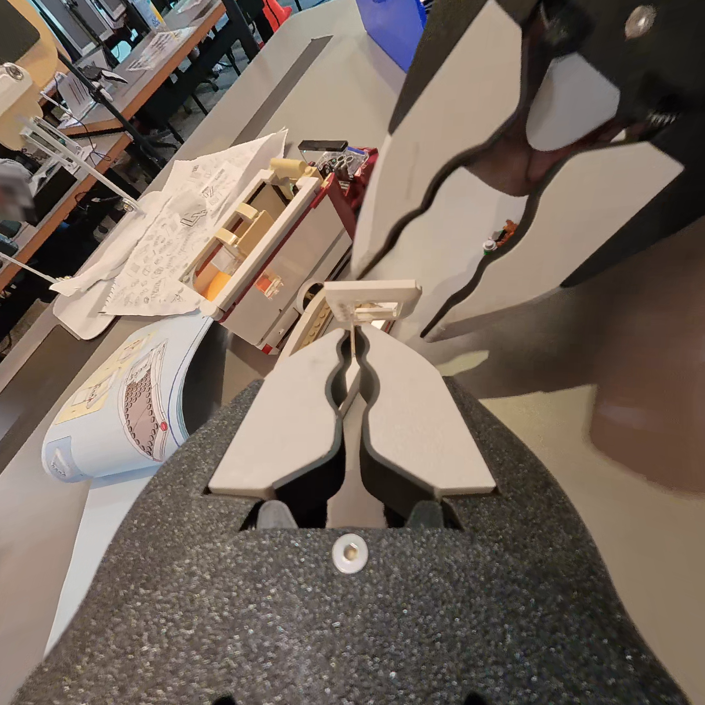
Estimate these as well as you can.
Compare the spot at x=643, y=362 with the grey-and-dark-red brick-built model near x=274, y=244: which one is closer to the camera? The spot at x=643, y=362 is nearer.
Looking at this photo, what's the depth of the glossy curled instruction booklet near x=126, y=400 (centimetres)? That's 21.0 centimetres.
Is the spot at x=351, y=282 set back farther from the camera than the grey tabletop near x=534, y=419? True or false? False.
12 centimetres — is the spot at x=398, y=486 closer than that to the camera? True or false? True.
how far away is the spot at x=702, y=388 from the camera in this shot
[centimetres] About 13.2 centimetres.
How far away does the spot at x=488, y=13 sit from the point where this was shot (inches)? The depth is 3.3 inches.
